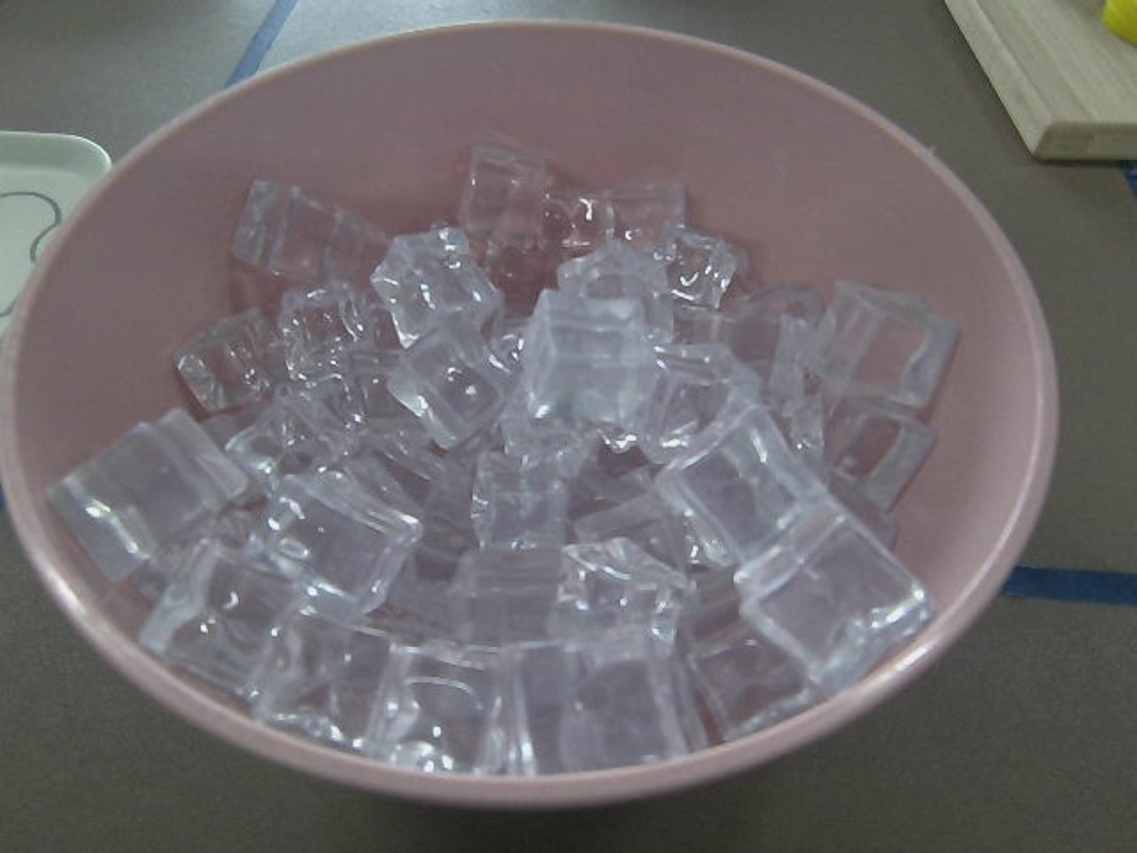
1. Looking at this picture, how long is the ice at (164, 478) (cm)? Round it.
3 cm
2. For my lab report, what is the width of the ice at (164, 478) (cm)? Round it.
2 cm
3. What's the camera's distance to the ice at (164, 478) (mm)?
150 mm
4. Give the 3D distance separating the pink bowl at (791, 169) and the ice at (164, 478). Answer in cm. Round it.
16 cm
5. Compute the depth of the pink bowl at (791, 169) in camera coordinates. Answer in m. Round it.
0.21 m
